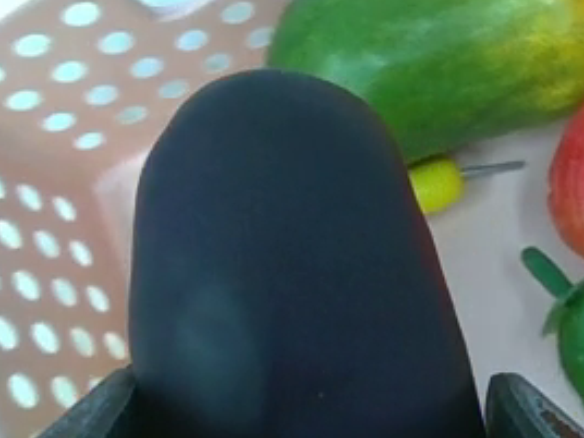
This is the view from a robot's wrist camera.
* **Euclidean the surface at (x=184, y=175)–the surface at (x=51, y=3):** 109 millimetres
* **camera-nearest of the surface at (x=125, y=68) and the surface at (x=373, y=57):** the surface at (x=373, y=57)
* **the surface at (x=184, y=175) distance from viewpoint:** 134 millimetres
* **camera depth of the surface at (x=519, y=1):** 211 millimetres
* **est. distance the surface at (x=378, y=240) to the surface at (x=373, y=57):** 104 millimetres
